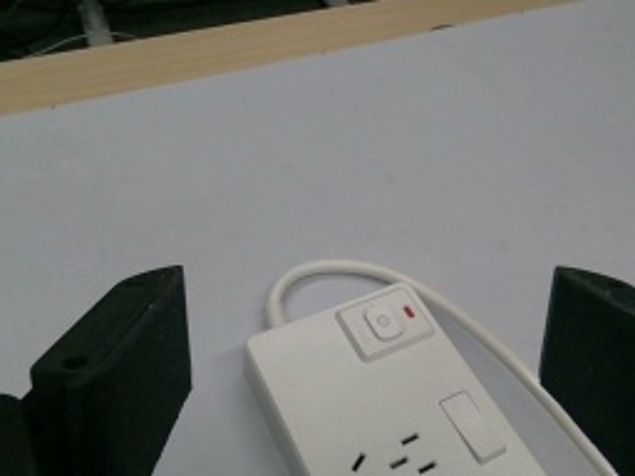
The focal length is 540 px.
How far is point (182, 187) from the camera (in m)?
0.322
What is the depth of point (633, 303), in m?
0.088
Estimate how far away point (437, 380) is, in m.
0.232
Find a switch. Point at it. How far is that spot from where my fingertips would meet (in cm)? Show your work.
Where the fingertips would meet: pixel (378, 333), depth ≈ 11.4 cm
Switch: pixel (484, 442), depth ≈ 21.4 cm
Ahead = object depth - fingertip depth = 21.4 - 11.4 = 10.0 cm
Right of the fingertips ≈ 5.1 cm
Down from the fingertips ≈ 5.0 cm
Straight-line distance = √(ahead² + right² + down²) = √(10.0² + 5.1² + 5.0²) = 12.3 cm
